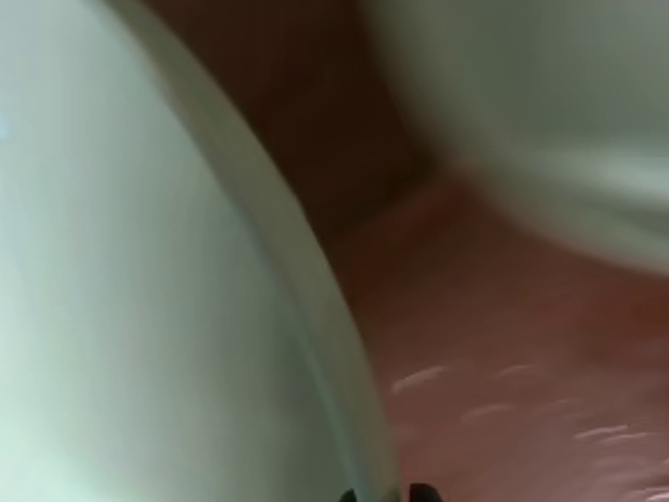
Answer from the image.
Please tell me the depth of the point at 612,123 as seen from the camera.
19.3cm
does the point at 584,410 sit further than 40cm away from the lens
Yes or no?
no
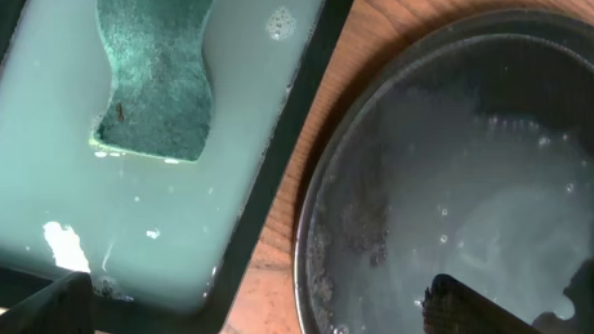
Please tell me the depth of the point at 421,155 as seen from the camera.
33.1cm
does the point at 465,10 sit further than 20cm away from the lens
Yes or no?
yes
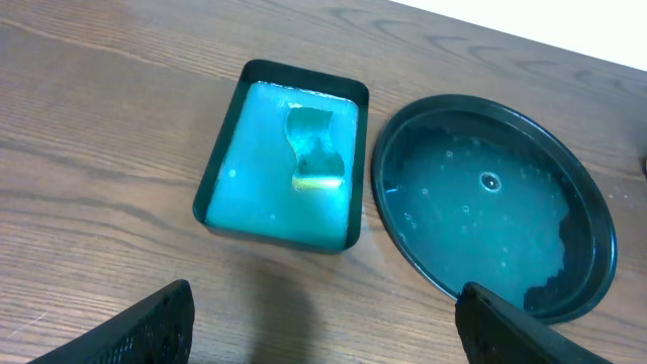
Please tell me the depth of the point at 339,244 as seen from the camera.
39.8cm
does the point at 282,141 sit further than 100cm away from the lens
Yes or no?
no
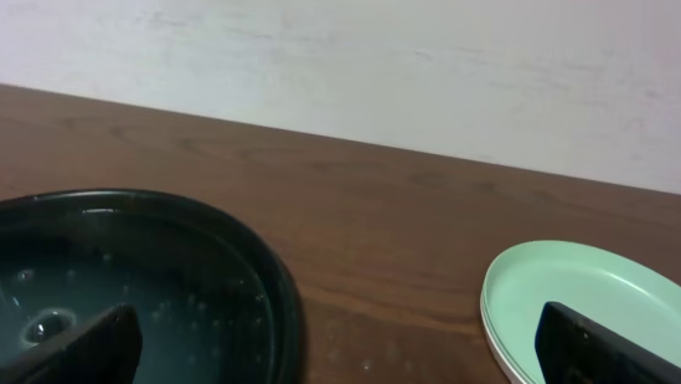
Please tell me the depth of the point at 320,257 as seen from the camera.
37.5cm
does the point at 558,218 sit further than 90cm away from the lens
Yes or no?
no
